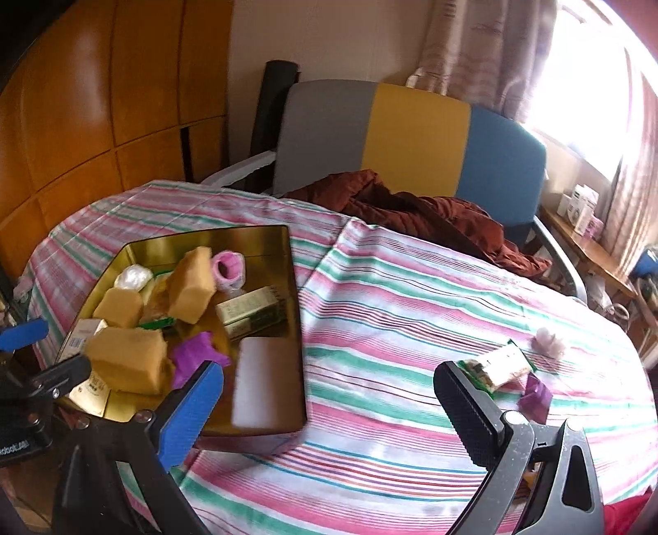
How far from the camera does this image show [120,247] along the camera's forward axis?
1.254 feet

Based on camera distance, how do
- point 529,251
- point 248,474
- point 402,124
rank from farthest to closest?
point 529,251 → point 402,124 → point 248,474

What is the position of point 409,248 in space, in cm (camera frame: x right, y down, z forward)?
(14.5, -7.0, 42.8)

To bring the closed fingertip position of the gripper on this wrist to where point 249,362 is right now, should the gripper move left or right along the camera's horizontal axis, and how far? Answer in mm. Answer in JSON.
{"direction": "left", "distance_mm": 71}

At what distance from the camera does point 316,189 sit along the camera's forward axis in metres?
0.608

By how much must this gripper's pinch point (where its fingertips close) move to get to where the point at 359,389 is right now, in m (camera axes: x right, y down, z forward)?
(0.029, 0.060, 0.097)

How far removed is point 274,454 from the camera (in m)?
0.172

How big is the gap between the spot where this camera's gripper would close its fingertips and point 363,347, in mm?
143

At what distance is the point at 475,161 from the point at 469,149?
4.9 centimetres

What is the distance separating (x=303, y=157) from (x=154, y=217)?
0.676 m

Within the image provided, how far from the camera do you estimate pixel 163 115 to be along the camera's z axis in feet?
2.459

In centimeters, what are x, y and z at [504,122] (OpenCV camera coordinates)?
(68.0, -63.8, 63.2)

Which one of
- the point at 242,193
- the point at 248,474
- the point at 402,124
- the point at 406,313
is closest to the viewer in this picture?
the point at 248,474

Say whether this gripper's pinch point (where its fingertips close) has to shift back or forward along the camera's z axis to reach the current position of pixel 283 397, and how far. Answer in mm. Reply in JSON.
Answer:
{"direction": "forward", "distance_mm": 60}

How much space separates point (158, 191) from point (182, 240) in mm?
448

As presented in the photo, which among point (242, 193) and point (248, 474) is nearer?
point (248, 474)

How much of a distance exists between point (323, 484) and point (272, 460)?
0.151 ft

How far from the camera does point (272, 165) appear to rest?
3.283 feet

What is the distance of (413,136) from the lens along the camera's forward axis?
77.5 cm

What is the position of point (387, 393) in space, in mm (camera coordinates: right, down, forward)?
(57, 101, 225)

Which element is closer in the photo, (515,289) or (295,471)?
(295,471)

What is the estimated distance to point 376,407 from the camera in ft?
0.700

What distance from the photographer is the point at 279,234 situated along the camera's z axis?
1.138 feet

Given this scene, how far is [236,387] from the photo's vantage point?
0.625ft

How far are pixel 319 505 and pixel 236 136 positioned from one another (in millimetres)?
1620

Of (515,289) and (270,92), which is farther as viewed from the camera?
(270,92)

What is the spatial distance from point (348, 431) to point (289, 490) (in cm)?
7.3
